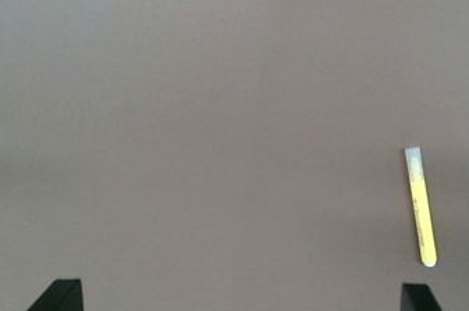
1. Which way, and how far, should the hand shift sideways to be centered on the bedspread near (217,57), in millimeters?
not found
